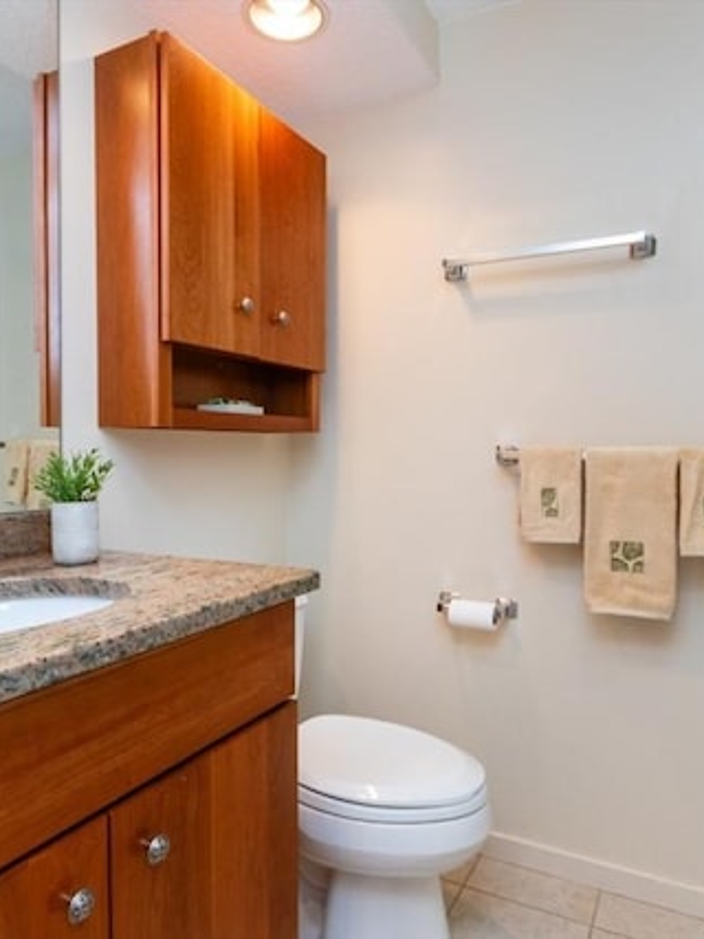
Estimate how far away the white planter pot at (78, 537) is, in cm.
118.4
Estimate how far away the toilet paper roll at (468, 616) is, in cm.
168.1
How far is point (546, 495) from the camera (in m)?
1.586
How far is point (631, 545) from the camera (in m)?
1.492
